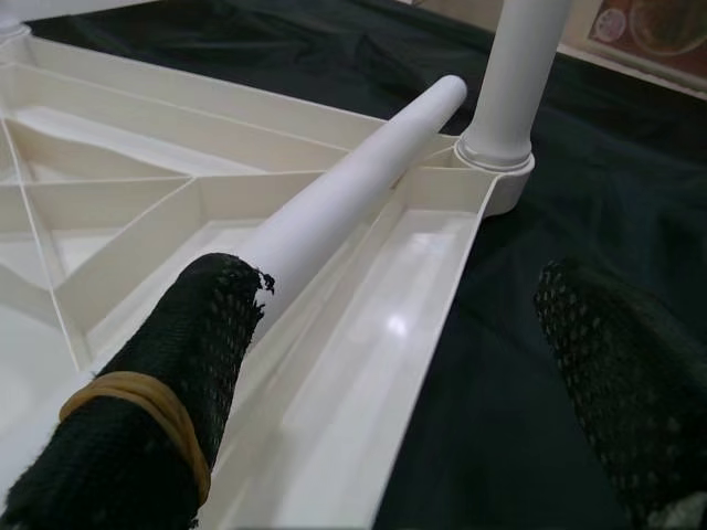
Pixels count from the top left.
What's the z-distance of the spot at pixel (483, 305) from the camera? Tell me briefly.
The estimated depth of the spot at pixel (483, 305) from the camera is 8.7 inches.

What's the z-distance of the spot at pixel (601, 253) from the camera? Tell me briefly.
The estimated depth of the spot at pixel (601, 253) from the camera is 9.9 inches.

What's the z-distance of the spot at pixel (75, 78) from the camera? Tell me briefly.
The estimated depth of the spot at pixel (75, 78) from the camera is 12.8 inches.

